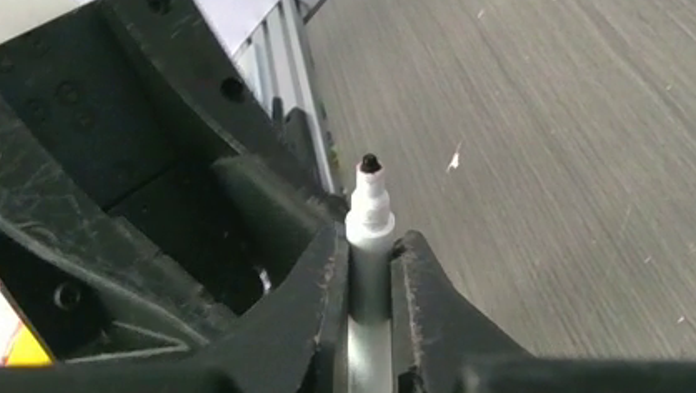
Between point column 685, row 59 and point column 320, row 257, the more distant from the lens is point column 685, row 59.
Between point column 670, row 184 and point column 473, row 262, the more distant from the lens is point column 473, row 262.
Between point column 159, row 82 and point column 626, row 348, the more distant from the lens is point column 626, row 348.
